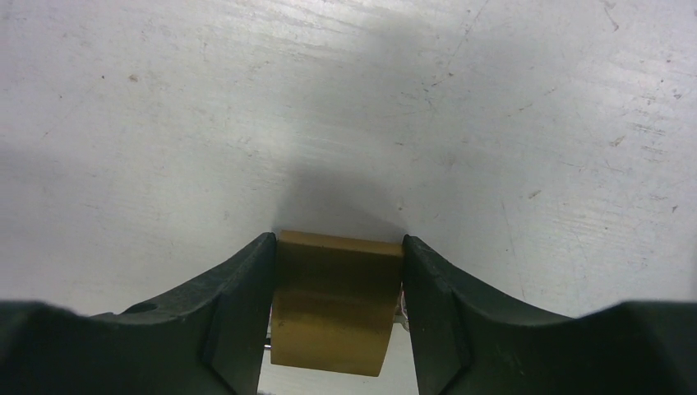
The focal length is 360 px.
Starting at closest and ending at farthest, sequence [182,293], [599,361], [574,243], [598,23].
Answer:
1. [599,361]
2. [182,293]
3. [598,23]
4. [574,243]

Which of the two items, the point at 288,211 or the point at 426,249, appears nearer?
the point at 426,249

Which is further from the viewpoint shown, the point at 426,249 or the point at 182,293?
the point at 426,249

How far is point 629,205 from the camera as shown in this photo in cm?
13.8

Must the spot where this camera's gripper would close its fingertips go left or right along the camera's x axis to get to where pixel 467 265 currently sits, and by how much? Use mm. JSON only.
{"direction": "right", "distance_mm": 55}

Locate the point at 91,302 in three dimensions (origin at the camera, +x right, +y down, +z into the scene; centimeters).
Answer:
(-12.4, 5.1, 17.2)

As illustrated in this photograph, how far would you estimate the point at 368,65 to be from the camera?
0.410 ft

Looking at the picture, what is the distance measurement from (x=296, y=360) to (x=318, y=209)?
0.07m

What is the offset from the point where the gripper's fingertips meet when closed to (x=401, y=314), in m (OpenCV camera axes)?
(0.028, 0.034, 0.009)

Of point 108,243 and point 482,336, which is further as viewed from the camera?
point 108,243

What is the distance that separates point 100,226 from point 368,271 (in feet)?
0.39

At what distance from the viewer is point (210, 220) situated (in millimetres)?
151

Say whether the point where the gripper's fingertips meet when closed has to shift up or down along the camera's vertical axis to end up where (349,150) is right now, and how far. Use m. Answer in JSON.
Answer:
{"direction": "up", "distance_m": 0.036}

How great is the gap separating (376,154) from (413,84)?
2.8cm

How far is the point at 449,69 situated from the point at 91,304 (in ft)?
0.63

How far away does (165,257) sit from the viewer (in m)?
0.16

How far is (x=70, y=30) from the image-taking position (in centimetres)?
12.6

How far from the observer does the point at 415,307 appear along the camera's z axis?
0.12 metres

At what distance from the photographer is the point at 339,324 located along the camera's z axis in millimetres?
150

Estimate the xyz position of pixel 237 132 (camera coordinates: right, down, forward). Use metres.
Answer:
(-0.041, -0.025, 0.136)

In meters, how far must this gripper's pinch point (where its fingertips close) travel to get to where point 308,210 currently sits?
0.02

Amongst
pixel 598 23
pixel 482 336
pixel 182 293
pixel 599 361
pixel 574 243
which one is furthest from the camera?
pixel 574 243

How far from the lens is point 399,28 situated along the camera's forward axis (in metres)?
0.12

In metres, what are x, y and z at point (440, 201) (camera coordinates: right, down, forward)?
(0.037, 0.002, 0.142)

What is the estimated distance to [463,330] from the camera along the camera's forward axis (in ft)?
0.24

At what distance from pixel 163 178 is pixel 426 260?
4.29 inches

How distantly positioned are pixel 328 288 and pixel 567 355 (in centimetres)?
10.7
